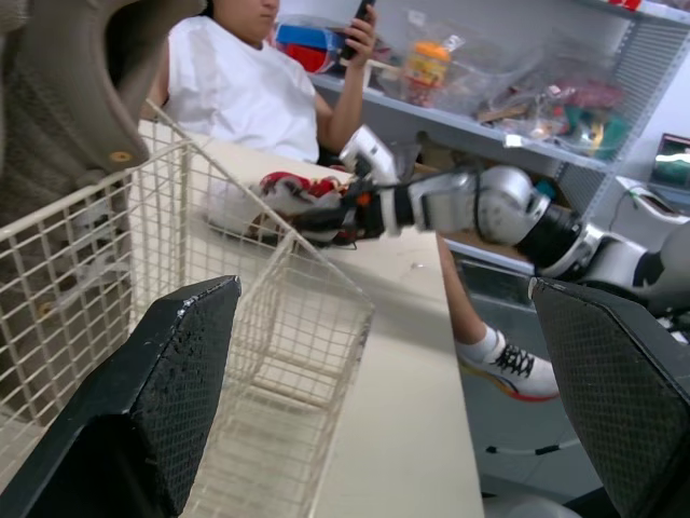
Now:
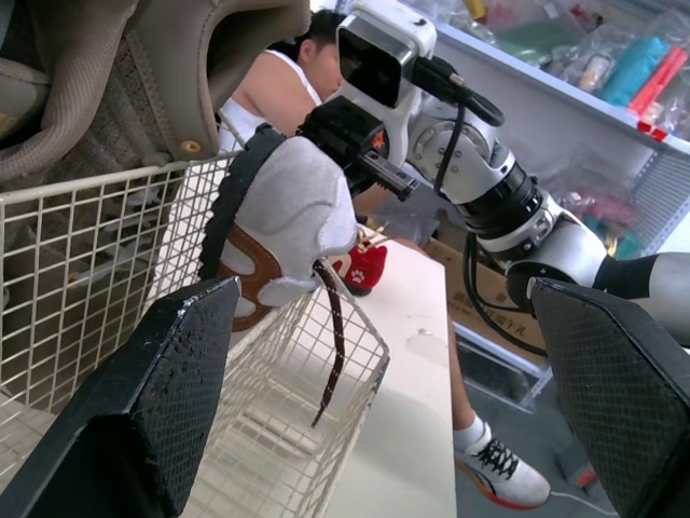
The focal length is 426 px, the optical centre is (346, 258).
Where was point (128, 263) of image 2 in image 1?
[97, 281]
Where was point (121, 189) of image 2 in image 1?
[61, 218]
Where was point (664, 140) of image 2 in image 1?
[638, 9]
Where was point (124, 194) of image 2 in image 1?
[66, 222]
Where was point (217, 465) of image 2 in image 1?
[235, 436]
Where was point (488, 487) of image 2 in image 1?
[510, 387]
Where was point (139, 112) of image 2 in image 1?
[54, 138]
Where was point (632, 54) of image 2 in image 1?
out of view
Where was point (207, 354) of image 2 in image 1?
on the gripper
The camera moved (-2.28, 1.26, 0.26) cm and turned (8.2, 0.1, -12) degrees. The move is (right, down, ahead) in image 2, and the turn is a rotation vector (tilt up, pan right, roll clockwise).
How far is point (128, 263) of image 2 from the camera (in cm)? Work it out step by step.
In image 1: (97, 281)
Lens distortion: small
Without the rotation = (97, 281) rotated by (-8.2, -0.1, 12) degrees = (88, 289)
Disparity in x = 88 - 128 = -40 px
Pixels from centre = 88 - 346 = -258 px
Depth = (focal length * move right - pixels from centre * move ahead) / disparity = (426 * (-2.28) - (-258) * 0.26) / (-40) = (-971.28 - (-67.08)) / (-40) = -904.2 / (-40) = 22.6 cm
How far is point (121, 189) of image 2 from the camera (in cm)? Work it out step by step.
In image 1: (61, 218)
Lens distortion: small
Without the rotation = (61, 218) rotated by (-8.2, -0.1, 12) degrees = (72, 221)
Disparity in x = 72 - 121 = -49 px
Pixels from centre = 72 - 346 = -274 px
Depth = (focal length * move right - pixels from centre * move ahead) / disparity = (426 * (-2.28) - (-274) * 0.26) / (-49) = (-971.28 - (-71.24)) / (-49) = -900.04 / (-49) = 18.4 cm
